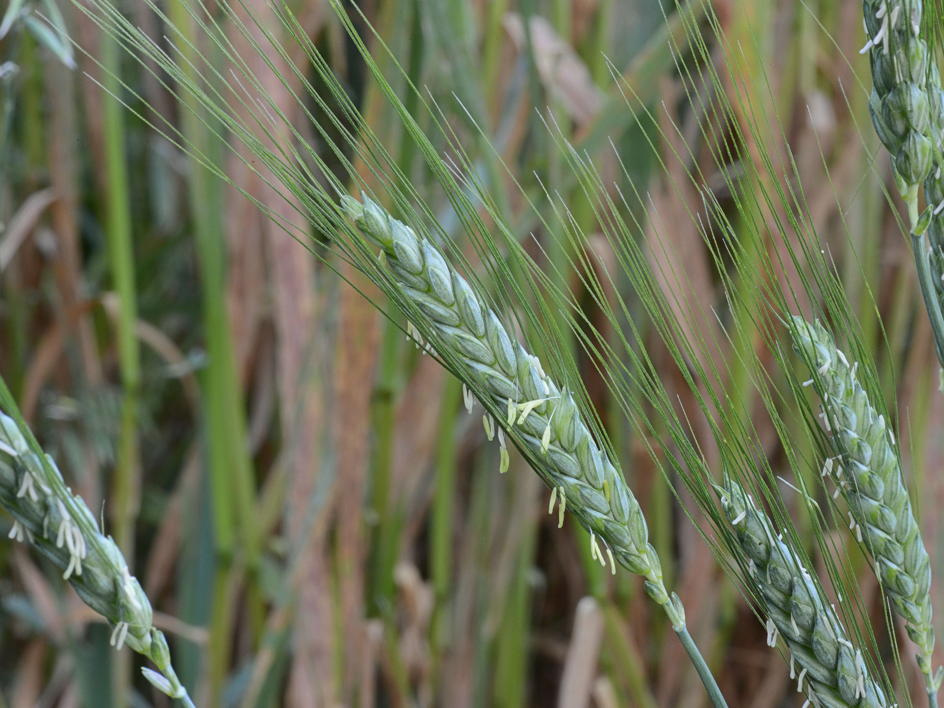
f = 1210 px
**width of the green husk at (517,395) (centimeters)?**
1.2 cm

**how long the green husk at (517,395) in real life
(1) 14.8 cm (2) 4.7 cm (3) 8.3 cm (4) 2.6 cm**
(3)

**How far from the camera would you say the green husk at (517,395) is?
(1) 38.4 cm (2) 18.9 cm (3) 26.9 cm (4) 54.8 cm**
(2)

